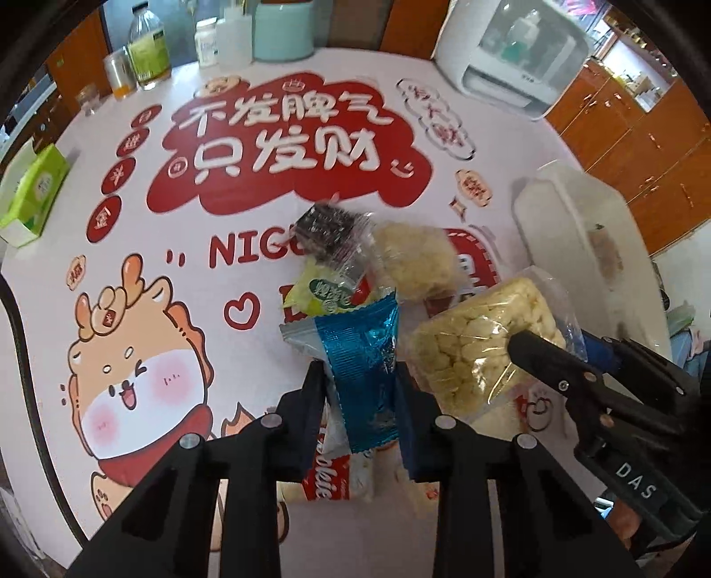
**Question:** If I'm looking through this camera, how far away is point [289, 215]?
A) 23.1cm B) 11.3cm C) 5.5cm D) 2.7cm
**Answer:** A) 23.1cm

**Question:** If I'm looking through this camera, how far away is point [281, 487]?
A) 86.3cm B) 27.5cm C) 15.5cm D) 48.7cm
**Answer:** C) 15.5cm

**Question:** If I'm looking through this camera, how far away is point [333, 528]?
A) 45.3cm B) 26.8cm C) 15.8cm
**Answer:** C) 15.8cm

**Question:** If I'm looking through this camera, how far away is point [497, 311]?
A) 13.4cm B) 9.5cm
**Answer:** A) 13.4cm

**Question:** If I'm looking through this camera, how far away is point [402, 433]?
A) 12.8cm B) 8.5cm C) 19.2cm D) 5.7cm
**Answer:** B) 8.5cm

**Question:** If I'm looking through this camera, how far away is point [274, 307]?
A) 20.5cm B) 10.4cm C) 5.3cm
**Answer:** A) 20.5cm

